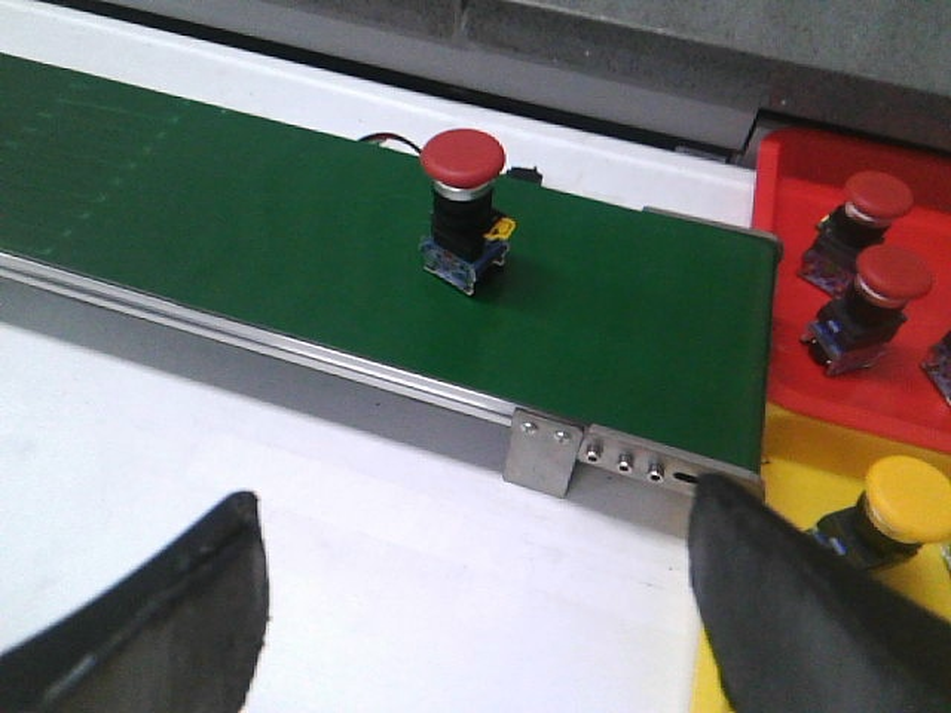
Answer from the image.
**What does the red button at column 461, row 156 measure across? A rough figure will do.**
It's about 4 centimeters across.

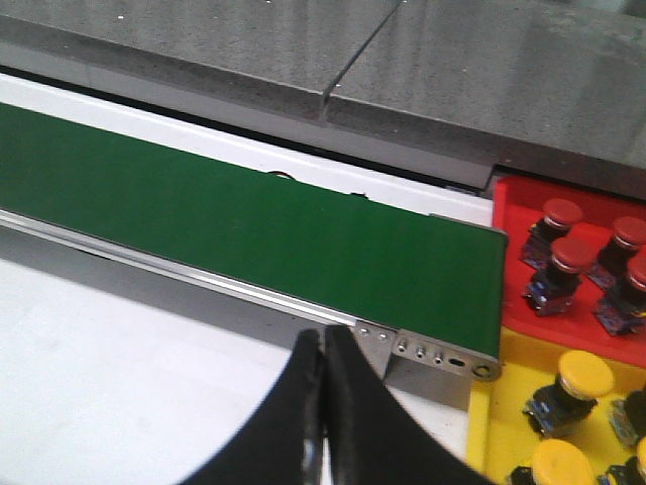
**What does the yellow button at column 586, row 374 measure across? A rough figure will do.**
It's about 4 centimeters across.

